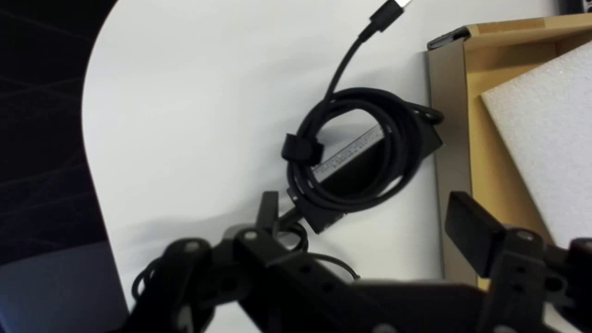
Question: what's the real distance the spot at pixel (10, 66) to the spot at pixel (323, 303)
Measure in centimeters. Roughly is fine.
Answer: Just about 118 cm.

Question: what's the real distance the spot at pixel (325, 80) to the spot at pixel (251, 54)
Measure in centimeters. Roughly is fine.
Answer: Just about 6 cm.

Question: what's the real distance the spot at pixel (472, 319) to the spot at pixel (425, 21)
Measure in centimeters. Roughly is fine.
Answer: Just about 26 cm.

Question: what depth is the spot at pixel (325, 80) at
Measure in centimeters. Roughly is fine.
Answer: The camera is 28 cm from the spot at pixel (325, 80).

